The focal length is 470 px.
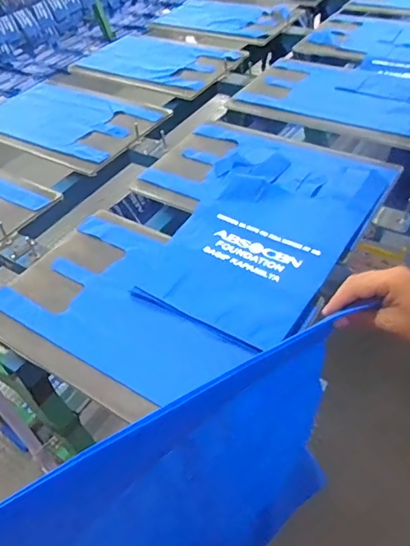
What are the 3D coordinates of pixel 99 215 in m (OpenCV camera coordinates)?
(-0.262, -0.144, 1.151)

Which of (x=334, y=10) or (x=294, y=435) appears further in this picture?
(x=334, y=10)

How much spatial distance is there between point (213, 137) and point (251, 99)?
0.288m

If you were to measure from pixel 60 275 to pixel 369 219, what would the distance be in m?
0.719

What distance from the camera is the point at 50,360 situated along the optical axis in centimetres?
84.9

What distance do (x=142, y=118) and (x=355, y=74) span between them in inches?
30.22

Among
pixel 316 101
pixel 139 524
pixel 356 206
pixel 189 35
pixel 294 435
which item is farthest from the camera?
pixel 189 35

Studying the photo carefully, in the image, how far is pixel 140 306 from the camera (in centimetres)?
93.8

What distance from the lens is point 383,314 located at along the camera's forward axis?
0.465m

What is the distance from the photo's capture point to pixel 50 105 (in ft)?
5.212

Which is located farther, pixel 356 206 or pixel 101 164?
pixel 101 164

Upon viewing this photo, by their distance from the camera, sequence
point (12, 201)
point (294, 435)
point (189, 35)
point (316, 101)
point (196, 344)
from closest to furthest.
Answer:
point (294, 435) < point (196, 344) < point (12, 201) < point (316, 101) < point (189, 35)

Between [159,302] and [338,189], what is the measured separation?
1.685ft

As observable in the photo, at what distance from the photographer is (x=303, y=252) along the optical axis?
3.205 feet

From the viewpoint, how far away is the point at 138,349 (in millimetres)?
869

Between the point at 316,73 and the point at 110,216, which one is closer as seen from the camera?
the point at 110,216

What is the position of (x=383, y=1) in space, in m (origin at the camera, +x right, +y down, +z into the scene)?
(0.856, -1.304, 2.224)

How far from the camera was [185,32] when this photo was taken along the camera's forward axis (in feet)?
7.243

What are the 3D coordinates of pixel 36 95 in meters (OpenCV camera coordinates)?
(-0.608, -0.640, 1.667)

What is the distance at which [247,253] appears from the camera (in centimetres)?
100.9

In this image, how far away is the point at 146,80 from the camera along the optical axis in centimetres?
170.6

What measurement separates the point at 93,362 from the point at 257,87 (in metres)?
1.128

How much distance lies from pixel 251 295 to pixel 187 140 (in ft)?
2.280
